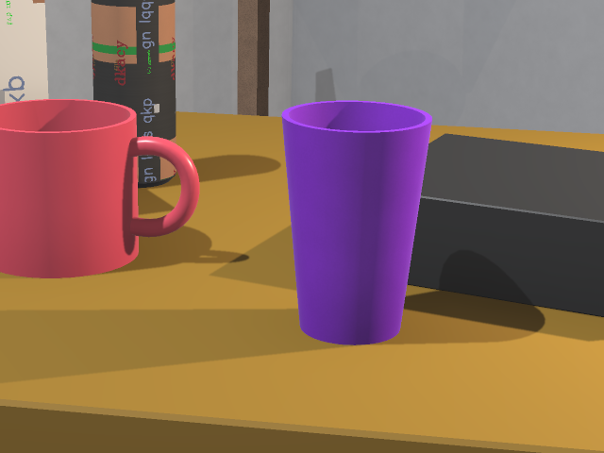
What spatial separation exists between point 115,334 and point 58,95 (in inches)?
133.43

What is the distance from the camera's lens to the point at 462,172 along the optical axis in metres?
0.71

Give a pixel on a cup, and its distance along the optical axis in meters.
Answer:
(353, 213), 0.574 meters

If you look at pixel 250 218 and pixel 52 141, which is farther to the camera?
pixel 250 218

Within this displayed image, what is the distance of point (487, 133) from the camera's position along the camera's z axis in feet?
3.35

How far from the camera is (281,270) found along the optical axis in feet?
2.29

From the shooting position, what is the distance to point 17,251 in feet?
2.22

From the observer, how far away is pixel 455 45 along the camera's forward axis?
3.95 metres

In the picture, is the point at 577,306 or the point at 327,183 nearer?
the point at 327,183

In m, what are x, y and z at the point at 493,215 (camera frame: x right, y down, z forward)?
(0.095, -0.005, 0.649)

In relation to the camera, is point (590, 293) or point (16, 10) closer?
point (590, 293)

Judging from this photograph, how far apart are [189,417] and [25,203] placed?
7.61 inches

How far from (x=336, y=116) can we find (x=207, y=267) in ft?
0.42

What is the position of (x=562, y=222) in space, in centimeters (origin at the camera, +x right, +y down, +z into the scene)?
(12.6, -0.2, 63.5)

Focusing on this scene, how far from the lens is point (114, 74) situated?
0.82 meters

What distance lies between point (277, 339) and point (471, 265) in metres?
0.12

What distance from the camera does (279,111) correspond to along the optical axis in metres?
4.53

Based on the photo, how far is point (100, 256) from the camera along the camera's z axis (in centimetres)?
68.5
